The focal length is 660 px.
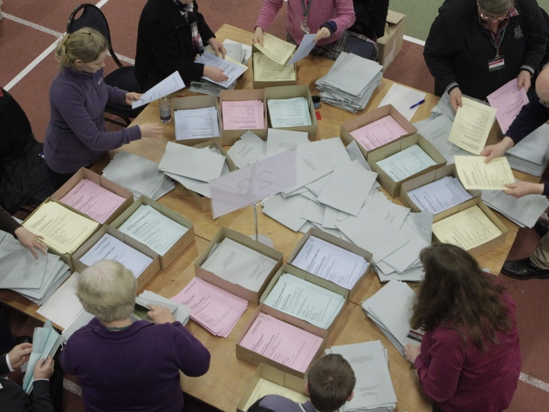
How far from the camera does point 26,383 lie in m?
3.46

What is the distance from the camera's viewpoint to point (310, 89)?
4.58 metres

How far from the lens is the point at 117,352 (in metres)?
2.84

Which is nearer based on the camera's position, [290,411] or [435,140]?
[290,411]

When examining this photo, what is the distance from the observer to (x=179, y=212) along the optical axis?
3954 mm

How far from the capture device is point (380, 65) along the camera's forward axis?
4.50 meters

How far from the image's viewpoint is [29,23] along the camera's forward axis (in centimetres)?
635

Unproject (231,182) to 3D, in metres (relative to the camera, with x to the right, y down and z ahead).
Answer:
(-0.22, -0.12, 3.35)

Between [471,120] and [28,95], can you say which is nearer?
[471,120]

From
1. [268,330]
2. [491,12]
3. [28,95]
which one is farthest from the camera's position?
[28,95]

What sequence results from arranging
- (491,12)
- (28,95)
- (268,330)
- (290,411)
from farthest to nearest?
1. (28,95)
2. (491,12)
3. (268,330)
4. (290,411)

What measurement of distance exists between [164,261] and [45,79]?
3008mm

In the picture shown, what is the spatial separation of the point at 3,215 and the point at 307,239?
1745 millimetres

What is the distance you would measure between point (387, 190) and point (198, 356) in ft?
5.40

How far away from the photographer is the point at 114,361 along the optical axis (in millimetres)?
2847

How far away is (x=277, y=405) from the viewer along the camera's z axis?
8.66ft

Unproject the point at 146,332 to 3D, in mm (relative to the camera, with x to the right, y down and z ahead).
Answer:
(-554, 549, 2882)

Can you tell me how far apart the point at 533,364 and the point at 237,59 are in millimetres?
2845

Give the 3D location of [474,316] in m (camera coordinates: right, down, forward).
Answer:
(0.86, 0.47, 2.87)

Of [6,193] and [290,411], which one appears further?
[6,193]

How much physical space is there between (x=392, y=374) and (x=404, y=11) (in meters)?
4.14

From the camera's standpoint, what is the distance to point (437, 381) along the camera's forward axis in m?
3.05

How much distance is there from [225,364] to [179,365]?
0.44 meters
